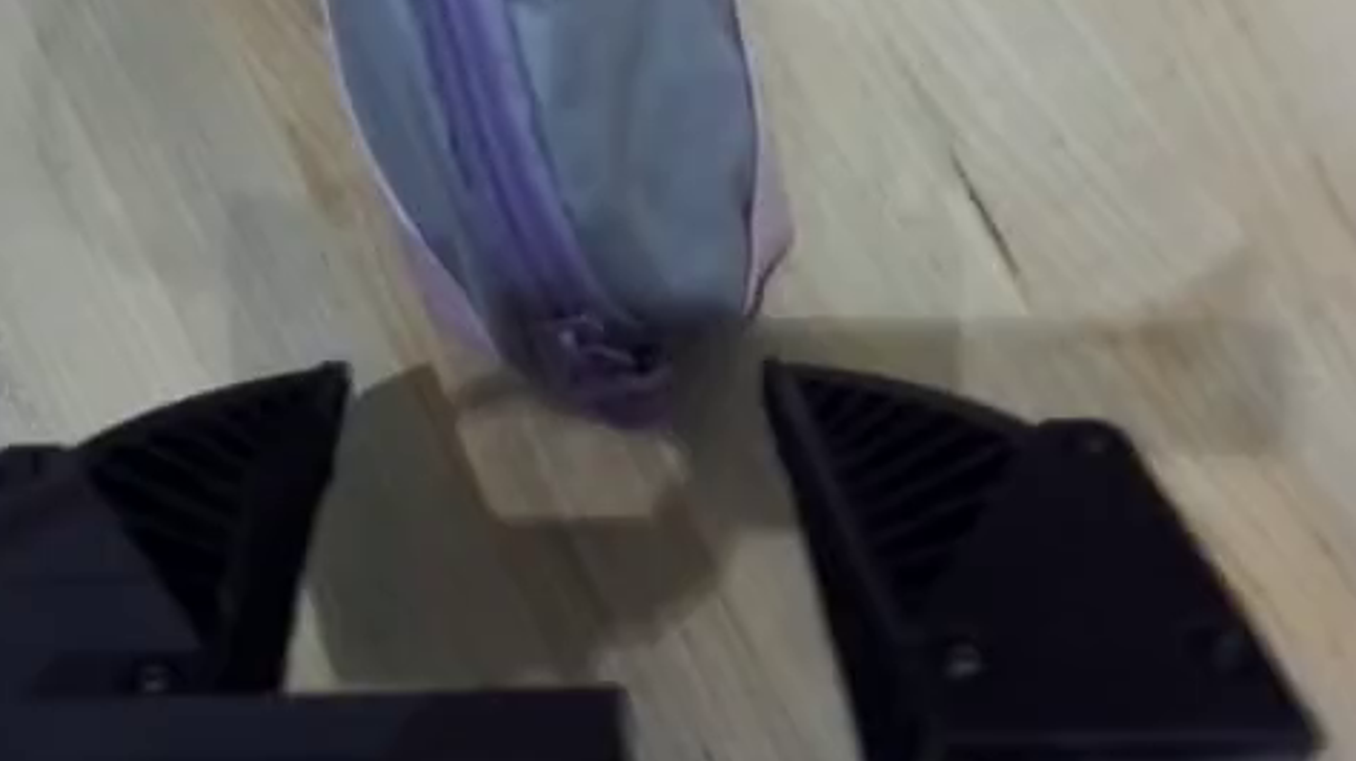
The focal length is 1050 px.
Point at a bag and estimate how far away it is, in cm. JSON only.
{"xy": [530, 12], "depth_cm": 17.2}
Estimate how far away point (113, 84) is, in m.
0.27
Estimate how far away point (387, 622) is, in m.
0.25
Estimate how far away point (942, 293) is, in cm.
23.8
